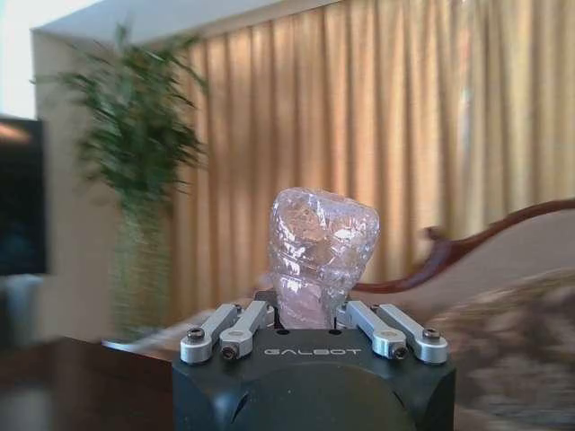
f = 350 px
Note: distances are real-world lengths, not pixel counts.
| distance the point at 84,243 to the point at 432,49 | 2.66 m |
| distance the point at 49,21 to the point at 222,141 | 1.31 m |
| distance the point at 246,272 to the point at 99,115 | 1.37 m |
